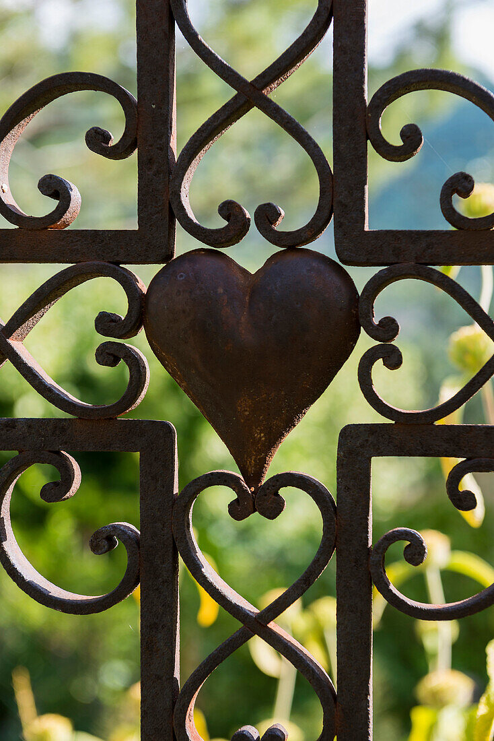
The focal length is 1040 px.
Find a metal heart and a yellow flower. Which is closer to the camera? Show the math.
Metal heart: at (252, 341), depth ≈ 65.7 cm
Yellow flower: at (445, 689), depth ≈ 83.0 cm
Compare the depths: 65.7 < 83.0
Closer to the camera: metal heart
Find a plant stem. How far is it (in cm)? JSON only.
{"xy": [440, 624], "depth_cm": 85.4}
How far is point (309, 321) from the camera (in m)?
0.654
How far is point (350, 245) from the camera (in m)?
0.660
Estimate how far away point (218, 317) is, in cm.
65.8
